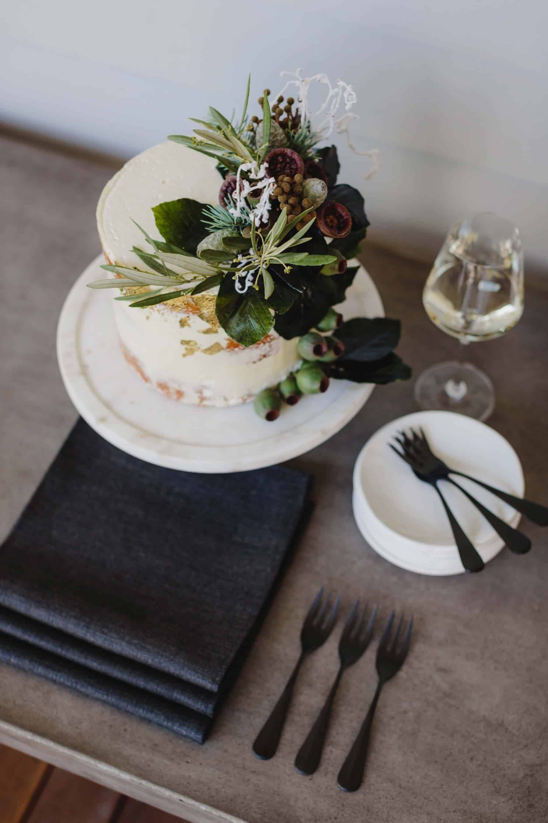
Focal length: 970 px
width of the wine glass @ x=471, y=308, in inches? approximately 3.6 in
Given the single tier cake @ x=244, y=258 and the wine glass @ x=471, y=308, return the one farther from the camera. the wine glass
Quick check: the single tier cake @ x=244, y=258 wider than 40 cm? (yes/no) no
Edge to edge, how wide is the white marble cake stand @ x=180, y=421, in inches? approximately 10.3 in
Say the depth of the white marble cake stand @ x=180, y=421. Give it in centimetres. approximately 85.9 cm
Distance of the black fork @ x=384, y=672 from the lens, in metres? approximately 0.829 m
